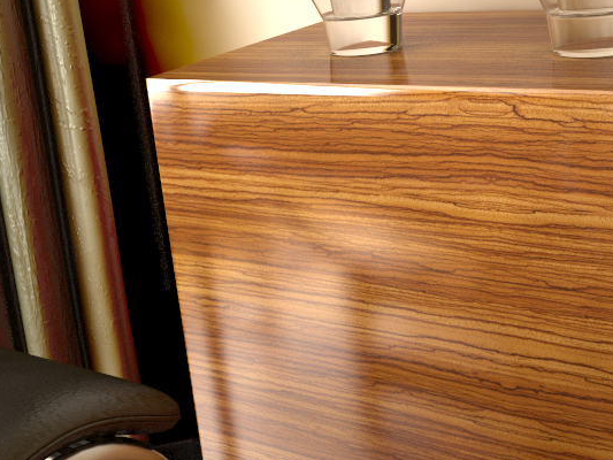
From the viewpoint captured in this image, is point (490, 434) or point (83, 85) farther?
point (83, 85)

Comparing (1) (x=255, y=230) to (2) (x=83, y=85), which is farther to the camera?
(2) (x=83, y=85)

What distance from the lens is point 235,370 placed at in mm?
1197

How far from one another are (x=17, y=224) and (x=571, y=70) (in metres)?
0.94

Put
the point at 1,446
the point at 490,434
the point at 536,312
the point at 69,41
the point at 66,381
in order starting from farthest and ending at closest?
the point at 69,41
the point at 490,434
the point at 536,312
the point at 66,381
the point at 1,446

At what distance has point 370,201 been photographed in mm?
1004

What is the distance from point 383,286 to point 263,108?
22 cm

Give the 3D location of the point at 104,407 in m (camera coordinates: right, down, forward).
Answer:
(-0.13, 0.11, 0.68)

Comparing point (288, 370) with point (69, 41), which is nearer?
point (288, 370)

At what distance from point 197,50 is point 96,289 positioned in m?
0.41

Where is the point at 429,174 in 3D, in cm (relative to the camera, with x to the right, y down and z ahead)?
(12, -5, 95)

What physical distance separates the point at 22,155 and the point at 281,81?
2.09 feet

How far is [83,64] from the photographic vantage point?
150cm

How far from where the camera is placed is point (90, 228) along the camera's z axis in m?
1.57

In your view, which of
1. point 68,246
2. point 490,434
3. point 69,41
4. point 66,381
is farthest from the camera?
point 68,246

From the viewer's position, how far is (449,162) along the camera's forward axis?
3.07 feet

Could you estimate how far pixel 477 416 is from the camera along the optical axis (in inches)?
40.2

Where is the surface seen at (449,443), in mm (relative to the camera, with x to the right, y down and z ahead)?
(142, 210, 1052)

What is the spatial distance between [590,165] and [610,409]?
8.9 inches

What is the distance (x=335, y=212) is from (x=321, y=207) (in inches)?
0.7

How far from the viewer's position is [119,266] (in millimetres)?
1601

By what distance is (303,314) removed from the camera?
1.11 metres

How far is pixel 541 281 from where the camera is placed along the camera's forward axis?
926mm
